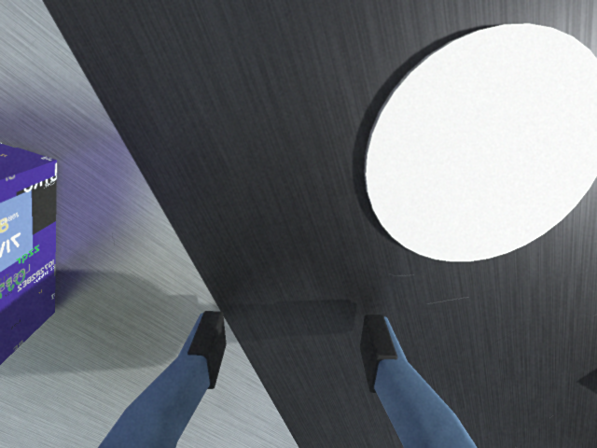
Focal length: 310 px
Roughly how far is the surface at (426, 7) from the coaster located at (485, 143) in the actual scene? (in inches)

That's roughly 1.9 in.

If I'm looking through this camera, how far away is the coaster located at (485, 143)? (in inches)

Estimated at 4.3 in.

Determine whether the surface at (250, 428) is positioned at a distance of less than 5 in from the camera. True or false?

False

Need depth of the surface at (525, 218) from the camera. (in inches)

4.8 in, roughly.

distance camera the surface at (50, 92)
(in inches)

I'd say 4.3 in.

